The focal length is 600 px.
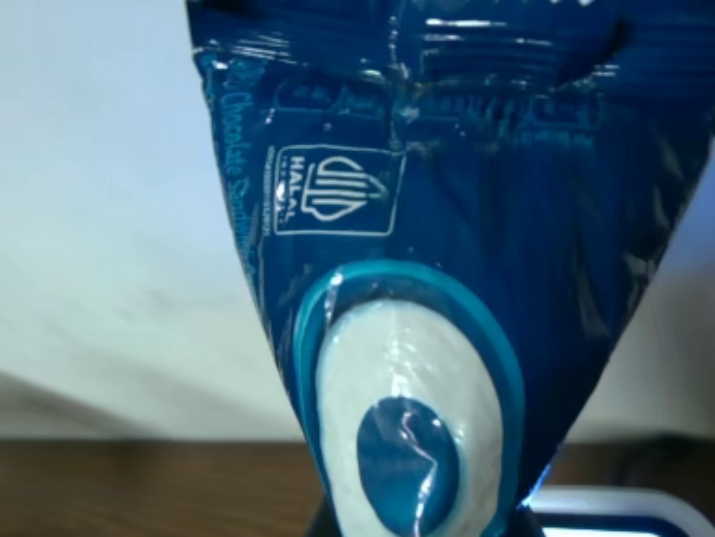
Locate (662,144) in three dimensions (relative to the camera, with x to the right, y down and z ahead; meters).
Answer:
(0.037, -0.015, 0.070)

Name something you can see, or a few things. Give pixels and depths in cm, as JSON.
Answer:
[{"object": "blue snack packet", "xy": [465, 268], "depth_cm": 6.5}]

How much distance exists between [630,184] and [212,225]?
20.2 cm

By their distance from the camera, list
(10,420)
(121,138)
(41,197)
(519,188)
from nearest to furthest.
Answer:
1. (519,188)
2. (121,138)
3. (41,197)
4. (10,420)

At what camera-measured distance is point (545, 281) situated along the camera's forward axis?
66 millimetres

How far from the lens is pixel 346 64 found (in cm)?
7.5

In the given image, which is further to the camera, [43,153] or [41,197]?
[41,197]

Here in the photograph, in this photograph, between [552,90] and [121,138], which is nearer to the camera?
[552,90]

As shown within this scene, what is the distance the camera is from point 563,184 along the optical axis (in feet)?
0.223

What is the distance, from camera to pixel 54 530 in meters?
0.469

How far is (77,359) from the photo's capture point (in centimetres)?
39.8

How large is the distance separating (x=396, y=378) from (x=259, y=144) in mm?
34

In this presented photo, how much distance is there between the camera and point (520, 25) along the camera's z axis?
0.071 m

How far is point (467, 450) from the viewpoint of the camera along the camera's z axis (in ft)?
0.197

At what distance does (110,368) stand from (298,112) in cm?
36.3

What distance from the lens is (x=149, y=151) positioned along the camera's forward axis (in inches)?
8.89

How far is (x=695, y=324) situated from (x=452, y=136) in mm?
190

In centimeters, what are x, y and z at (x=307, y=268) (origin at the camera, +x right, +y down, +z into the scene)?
(-0.6, 0.0, 6.9)
